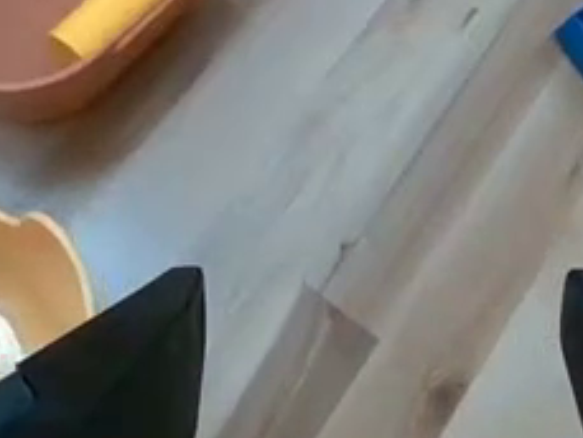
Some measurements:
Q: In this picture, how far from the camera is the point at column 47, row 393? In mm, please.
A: 71 millimeters.
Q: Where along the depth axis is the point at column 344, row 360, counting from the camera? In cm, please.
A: 34.8 centimeters.
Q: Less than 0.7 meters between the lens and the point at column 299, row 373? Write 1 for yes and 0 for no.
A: 1
